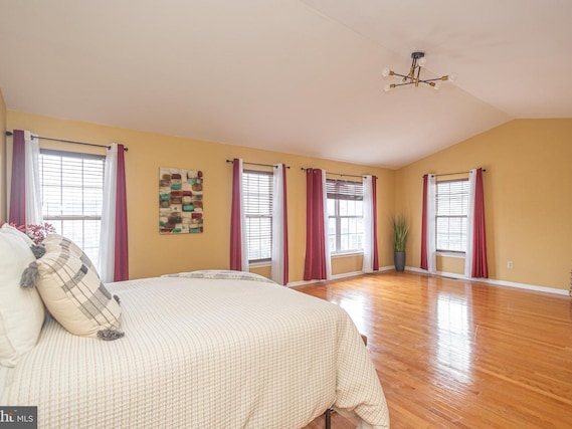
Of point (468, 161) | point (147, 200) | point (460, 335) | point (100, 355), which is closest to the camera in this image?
point (100, 355)

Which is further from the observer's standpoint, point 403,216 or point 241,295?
point 403,216

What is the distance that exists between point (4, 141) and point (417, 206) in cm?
664

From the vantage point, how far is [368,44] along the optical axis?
2.86 metres

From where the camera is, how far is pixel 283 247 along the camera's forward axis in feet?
16.0

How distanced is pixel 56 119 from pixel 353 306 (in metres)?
4.15

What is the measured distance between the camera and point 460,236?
5.83 m

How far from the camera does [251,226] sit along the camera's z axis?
16.0ft

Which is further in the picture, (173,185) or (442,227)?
(442,227)

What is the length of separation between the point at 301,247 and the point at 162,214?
95.1 inches

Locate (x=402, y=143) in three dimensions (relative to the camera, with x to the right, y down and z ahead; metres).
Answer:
(2.10, -1.28, 5.44)

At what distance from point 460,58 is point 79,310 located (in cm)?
373

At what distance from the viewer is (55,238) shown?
1.74 metres

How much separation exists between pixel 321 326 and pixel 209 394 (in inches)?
24.2

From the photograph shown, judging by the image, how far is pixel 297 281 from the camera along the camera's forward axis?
5314 millimetres

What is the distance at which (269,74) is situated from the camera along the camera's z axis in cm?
310

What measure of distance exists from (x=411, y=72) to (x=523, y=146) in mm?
3399

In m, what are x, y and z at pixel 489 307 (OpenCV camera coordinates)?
(2.66, 1.23, 3.94)

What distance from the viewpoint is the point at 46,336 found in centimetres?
120

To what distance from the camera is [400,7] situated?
228cm

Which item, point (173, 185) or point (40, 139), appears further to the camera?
point (173, 185)

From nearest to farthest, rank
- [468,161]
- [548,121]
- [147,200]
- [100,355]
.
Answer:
[100,355] < [147,200] < [548,121] < [468,161]

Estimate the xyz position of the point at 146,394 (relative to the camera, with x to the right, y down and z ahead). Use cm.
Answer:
(-48, 62, 106)
